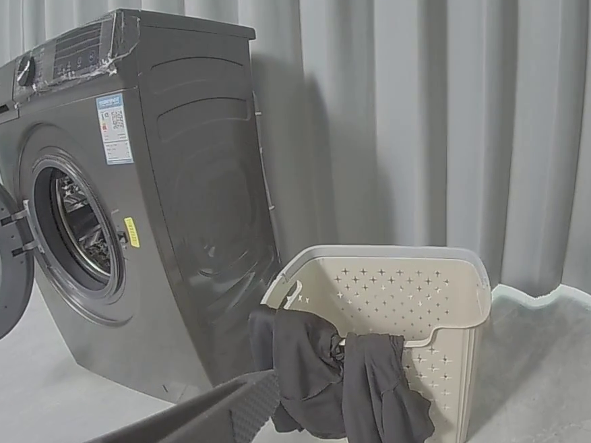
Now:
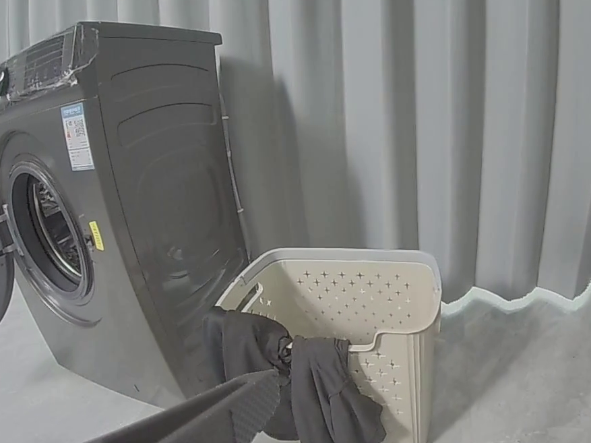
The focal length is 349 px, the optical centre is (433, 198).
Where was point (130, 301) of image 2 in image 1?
[166, 299]
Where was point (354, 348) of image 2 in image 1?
[409, 344]
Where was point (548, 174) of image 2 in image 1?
[576, 173]
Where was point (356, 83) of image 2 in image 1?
[389, 81]
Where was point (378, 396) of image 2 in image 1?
[427, 391]
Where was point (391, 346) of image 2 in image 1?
[446, 341]
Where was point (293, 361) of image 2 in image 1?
[346, 358]
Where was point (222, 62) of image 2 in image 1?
[255, 58]
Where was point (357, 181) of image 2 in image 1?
[387, 179]
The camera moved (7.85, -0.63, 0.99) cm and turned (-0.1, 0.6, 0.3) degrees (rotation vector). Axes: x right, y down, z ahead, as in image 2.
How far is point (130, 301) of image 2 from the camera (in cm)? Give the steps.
Same point in image 1: (166, 299)
Lens distortion: too large to triangulate
Estimated depth ≈ 52.2 cm
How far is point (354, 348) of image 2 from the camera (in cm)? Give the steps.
Same point in image 1: (409, 344)
Lens distortion: too large to triangulate
Estimated depth ≈ 49.9 cm
